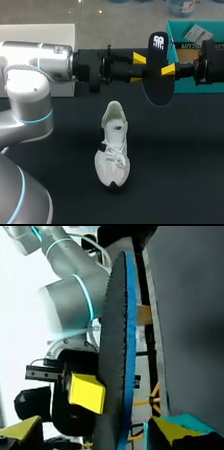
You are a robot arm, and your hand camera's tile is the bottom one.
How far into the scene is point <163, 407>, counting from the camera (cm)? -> About 94.0cm
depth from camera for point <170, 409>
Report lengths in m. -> About 0.847m
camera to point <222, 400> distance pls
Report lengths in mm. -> About 484mm
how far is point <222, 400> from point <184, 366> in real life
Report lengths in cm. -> About 22.5cm
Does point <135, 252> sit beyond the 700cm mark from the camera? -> No
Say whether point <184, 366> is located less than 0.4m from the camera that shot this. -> No
